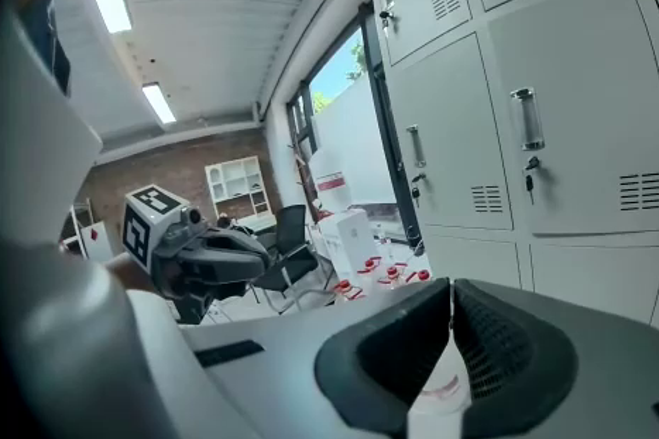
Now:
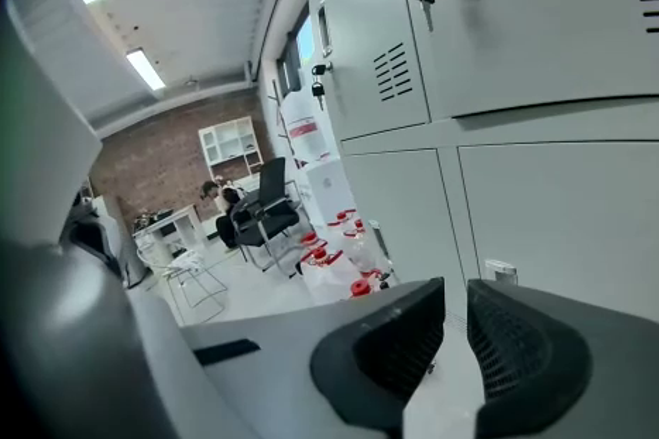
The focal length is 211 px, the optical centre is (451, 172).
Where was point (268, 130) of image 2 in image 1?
[274, 170]
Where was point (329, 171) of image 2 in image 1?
[356, 222]
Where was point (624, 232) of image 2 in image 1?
[612, 282]
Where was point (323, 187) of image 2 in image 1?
[351, 236]
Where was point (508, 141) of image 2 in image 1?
[559, 245]
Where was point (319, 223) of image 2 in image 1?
[346, 270]
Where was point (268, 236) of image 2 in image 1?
[291, 281]
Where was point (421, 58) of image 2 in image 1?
[511, 198]
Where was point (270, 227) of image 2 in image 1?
[292, 273]
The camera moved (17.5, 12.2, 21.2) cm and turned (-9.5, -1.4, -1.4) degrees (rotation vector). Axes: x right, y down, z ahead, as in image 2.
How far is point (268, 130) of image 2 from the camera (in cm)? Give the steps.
In image 1: (274, 170)
Lens distortion: too large to triangulate
Depth by eye ≈ 354.9 cm
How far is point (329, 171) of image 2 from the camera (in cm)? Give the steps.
In image 1: (356, 222)
Lens distortion: too large to triangulate
Depth by eye ≈ 145.2 cm
